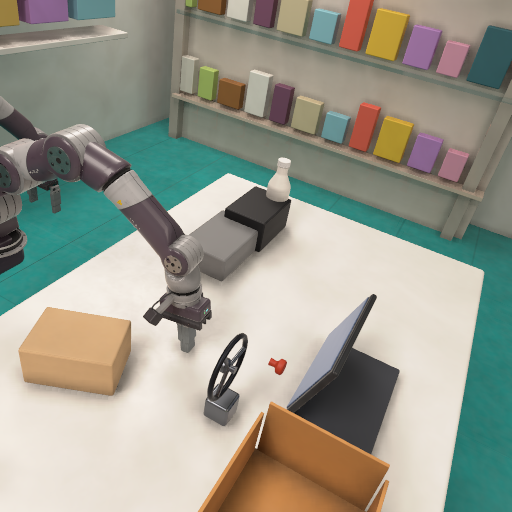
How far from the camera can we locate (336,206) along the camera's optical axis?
11.089 feet

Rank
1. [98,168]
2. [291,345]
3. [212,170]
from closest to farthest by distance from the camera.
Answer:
[98,168]
[291,345]
[212,170]

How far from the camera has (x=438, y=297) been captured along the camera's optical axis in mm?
1315

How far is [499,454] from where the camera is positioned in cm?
185.9

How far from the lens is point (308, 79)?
3.257 m

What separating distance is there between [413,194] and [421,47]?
0.958 meters

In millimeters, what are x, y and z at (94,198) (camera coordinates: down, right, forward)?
(-362, -1015, 2943)

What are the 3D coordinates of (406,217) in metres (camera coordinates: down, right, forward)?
(-0.278, 1.088, 3.385)

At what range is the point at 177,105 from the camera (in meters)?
3.757

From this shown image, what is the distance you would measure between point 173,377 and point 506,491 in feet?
4.870

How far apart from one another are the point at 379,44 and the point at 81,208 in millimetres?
2082

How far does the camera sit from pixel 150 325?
1.051 metres

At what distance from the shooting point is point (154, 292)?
1143 mm

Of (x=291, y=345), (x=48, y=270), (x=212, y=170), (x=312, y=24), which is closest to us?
(x=291, y=345)

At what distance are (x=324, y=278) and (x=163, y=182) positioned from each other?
2204 millimetres

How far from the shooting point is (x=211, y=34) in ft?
11.272

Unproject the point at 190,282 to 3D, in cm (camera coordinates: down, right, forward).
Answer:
(5.0, -12.5, 89.0)

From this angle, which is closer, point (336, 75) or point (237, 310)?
point (237, 310)

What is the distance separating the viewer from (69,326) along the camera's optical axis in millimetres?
890

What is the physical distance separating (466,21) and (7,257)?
274.6 cm

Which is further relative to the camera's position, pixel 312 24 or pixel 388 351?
pixel 312 24

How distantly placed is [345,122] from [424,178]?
652 mm

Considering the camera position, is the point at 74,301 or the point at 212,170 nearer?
the point at 74,301
